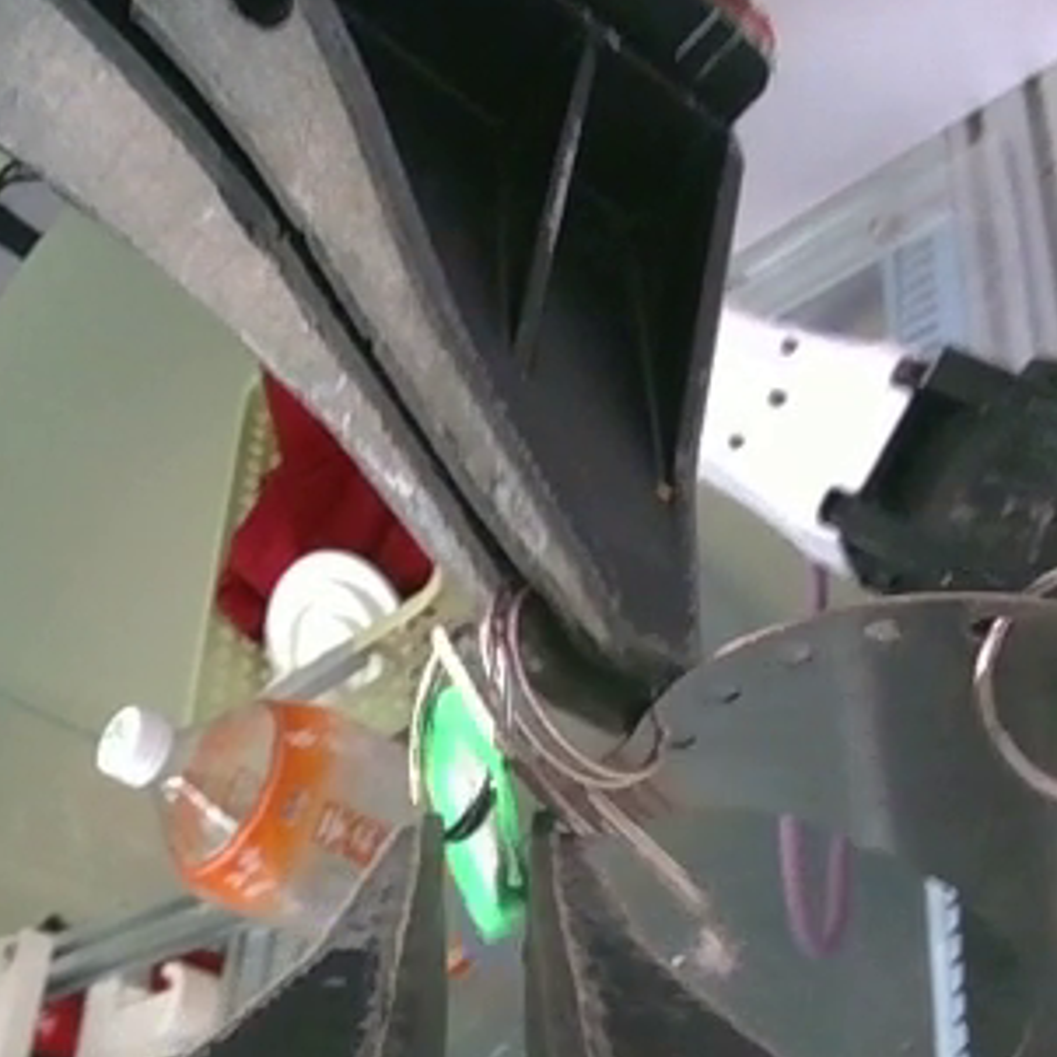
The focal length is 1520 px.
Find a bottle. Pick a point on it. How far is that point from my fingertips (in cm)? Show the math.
Where the fingertips would meet: pixel (486, 851), depth ≈ 14.9 cm
Bottle: pixel (278, 785), depth ≈ 63.3 cm
Ahead = object depth − fingertip depth = 63.3 − 14.9 = 48.4 cm
Right of the fingertips ≈ -9.2 cm
Down from the fingertips ≈ 2.7 cm
Total distance = √(ahead² + right² + down²) = √(48.4² + (-9.2)² + 2.7²) = 49.3 cm
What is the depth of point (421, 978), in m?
0.10
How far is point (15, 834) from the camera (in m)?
1.92
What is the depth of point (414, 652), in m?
0.77
